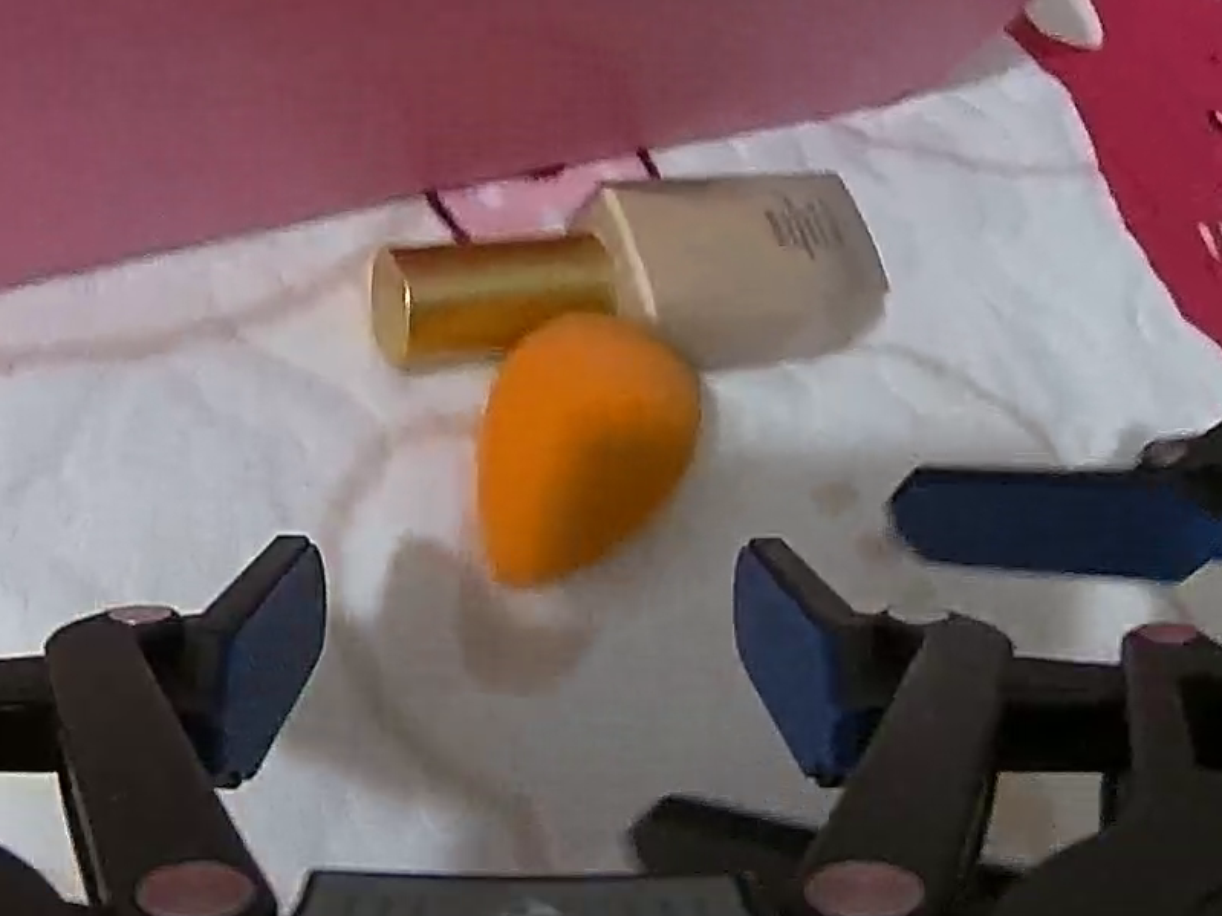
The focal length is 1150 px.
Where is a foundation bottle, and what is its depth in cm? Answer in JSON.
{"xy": [635, 282], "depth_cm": 22.5}
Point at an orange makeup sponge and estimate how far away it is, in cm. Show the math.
Location: (585, 450)
Edges: (588, 314), (588, 568)
Apparent size = 568 - 314 = 254 px
Physical size ≈ 4.7 cm
Depth = focal length * physical size / apparent size = 1150 * 4.7 / 254 = 21.3 cm
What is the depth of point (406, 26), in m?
0.183
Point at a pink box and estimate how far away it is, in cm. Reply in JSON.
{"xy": [421, 26], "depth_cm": 18.5}
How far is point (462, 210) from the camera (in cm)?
25.0
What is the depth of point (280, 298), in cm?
22.4
